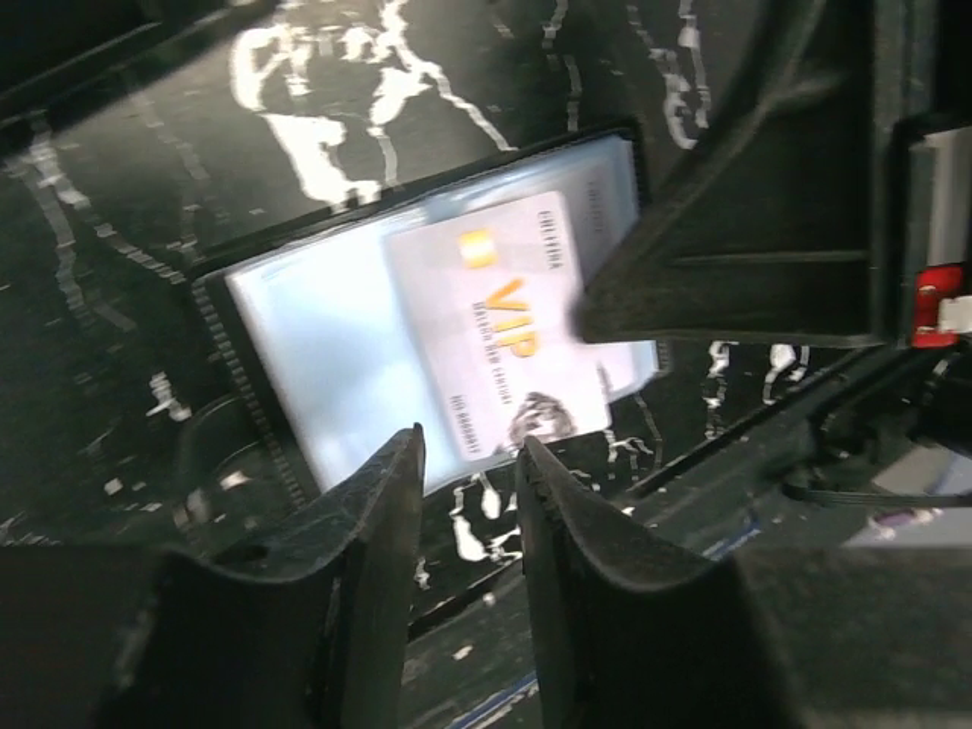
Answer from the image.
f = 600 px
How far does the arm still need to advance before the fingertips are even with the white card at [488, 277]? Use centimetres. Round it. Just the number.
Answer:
6
